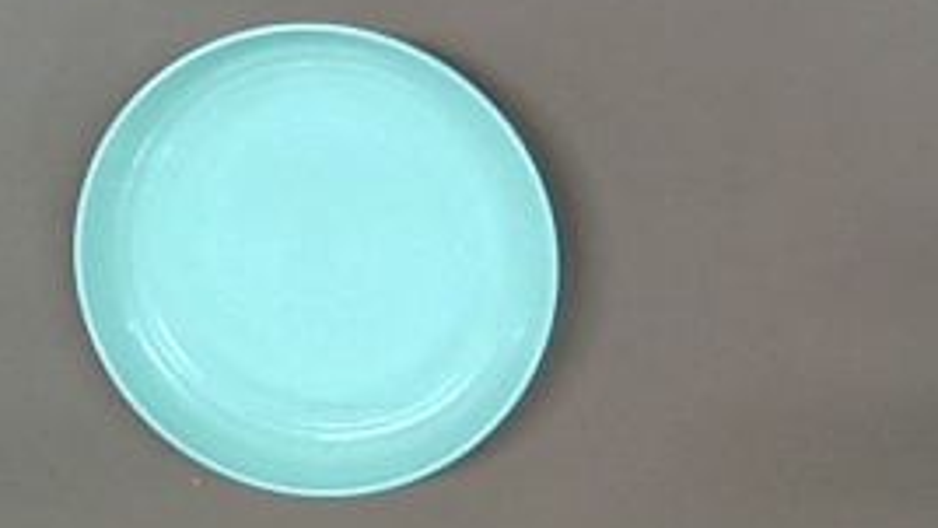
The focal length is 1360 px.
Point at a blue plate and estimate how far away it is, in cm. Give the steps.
Location: (316, 257)
Endpoints: (75, 260), (558, 260)
Size in pixels = 558 - 75 = 483 px
Physical size ~ 19.8 cm
Distance = focal length * physical size / size in pixels = 1360 * 19.8 / 483 = 55.8 cm
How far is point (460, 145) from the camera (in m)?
0.560
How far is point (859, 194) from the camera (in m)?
0.568
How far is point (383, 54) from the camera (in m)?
0.548
